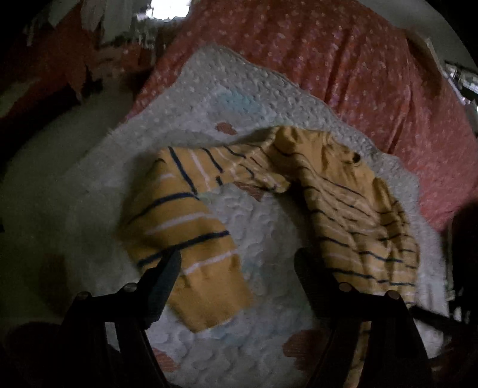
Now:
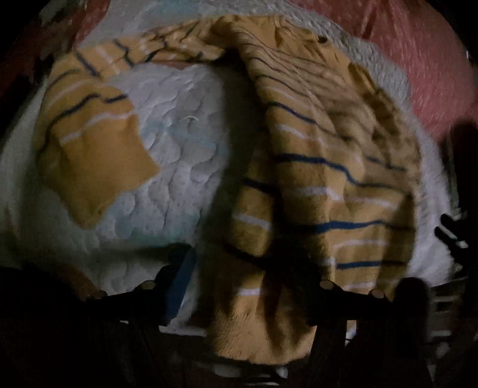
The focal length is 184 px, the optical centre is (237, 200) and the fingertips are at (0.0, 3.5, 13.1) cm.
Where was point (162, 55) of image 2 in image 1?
[243, 178]
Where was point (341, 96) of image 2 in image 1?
[366, 226]
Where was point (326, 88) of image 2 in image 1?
[356, 222]
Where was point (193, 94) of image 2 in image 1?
[274, 238]
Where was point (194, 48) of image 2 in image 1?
[267, 175]
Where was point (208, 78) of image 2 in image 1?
[281, 219]
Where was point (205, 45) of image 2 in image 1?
[273, 170]
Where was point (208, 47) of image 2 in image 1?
[278, 177]
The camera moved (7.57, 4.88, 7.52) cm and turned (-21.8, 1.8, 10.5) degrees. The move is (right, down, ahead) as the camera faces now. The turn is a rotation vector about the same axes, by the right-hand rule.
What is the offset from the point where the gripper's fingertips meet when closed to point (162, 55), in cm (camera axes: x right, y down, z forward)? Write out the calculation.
In image 1: (243, 178)
Lens distortion: too large to triangulate
Depth: about 15.4 cm
Right of the camera: about -8.8 cm
Down from the camera: about -17.2 cm
Offset = (right, down, depth) - fingertips = (-8.8, -17.2, 15.4) - (0.0, 3.5, 13.1) = (-8.8, -20.7, 2.3) cm
Would the fingertips close on that exact spot? no
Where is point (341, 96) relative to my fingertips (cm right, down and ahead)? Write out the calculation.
In image 1: (366, 226)
Lens distortion: too large to triangulate
Depth: about 19.7 cm
Right of the camera: about 14.6 cm
Down from the camera: about -14.5 cm
Offset = (right, down, depth) - fingertips = (14.6, -14.5, 19.7) - (0.0, 3.5, 13.1) = (14.6, -18.0, 6.6) cm
Would the fingertips close on that exact spot? no
